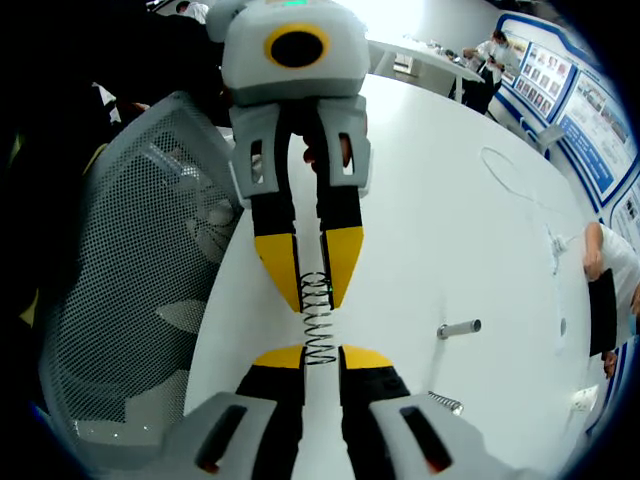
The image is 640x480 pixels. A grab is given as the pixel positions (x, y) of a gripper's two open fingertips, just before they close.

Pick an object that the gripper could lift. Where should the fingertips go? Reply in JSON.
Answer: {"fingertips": [[449, 357], [464, 303]]}

